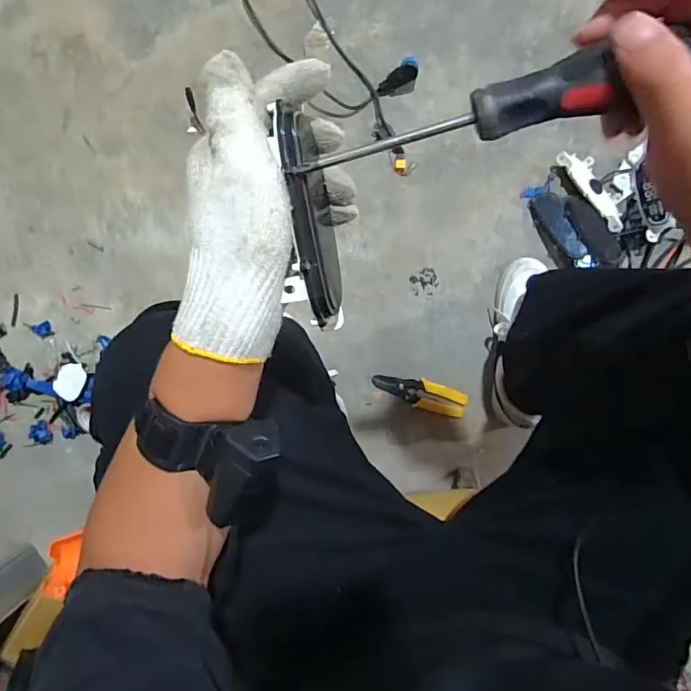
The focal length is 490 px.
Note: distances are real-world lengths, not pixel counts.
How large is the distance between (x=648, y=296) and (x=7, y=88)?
1011 mm

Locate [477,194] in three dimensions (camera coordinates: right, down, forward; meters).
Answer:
(0.228, -0.261, 0.820)

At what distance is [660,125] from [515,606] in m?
0.409

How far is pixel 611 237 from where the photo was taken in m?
0.784

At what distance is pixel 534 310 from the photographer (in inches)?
27.09

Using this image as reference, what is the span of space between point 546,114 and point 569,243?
612 mm

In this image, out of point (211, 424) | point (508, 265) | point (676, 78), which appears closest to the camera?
point (676, 78)

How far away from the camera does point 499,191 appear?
81.9 centimetres

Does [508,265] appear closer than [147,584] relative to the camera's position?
No

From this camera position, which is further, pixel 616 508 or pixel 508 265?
pixel 508 265

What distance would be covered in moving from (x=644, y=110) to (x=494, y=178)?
2.118ft

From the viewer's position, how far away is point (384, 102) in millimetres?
794

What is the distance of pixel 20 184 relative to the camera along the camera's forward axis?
2.726 feet

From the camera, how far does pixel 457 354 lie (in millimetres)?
847

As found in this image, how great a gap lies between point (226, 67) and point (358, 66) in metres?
0.659

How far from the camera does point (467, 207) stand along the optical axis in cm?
82.2

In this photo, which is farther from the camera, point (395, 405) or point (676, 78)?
point (395, 405)

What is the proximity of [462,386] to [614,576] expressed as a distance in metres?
0.450

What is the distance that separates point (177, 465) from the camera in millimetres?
306

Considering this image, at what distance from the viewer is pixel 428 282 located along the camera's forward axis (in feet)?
2.744

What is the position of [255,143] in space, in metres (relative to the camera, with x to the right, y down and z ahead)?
(-0.046, -0.105, 0.248)

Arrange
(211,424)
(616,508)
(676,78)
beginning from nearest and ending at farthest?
(676,78) < (211,424) < (616,508)

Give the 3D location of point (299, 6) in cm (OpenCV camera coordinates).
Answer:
(-7.8, -57.7, 79.0)
